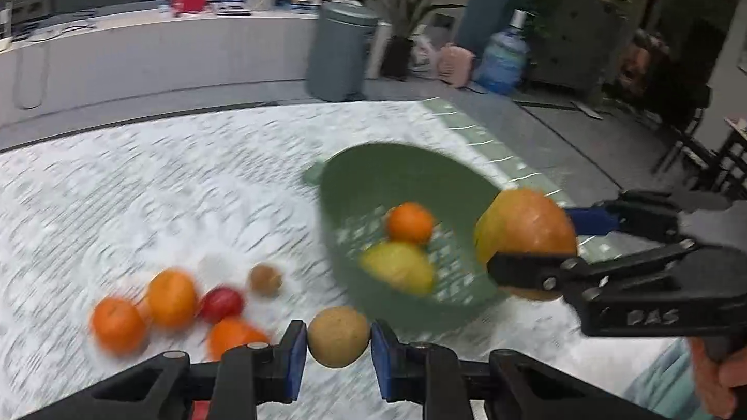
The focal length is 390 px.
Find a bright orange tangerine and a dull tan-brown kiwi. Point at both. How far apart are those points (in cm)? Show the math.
Bright orange tangerine: at (409, 222), depth ≈ 36.6 cm
Dull tan-brown kiwi: at (340, 338), depth ≈ 15.1 cm
Difference across the image ≈ 8.5 cm
Depth difference = 36.6 − 15.1 = 21.5 cm
Total distance = √(difference across the image² + depth difference²) = √(8.5² + 21.5²) = 23.1 cm
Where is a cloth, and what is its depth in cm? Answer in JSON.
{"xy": [134, 203], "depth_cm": 35.6}
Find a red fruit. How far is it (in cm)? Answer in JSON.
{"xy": [221, 304], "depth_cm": 27.1}
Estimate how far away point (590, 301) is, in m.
0.12
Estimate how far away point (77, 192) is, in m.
0.35
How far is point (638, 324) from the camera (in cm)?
11.3
